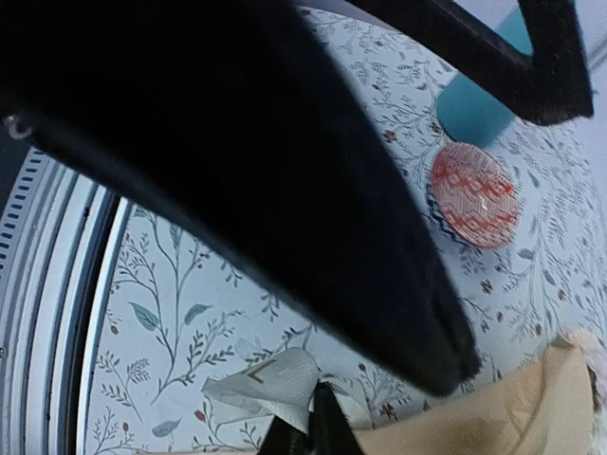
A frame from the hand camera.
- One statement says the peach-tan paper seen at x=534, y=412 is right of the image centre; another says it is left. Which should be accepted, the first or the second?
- the first
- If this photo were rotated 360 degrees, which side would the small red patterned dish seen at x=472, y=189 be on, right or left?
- right
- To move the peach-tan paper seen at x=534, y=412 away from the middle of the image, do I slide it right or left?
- right
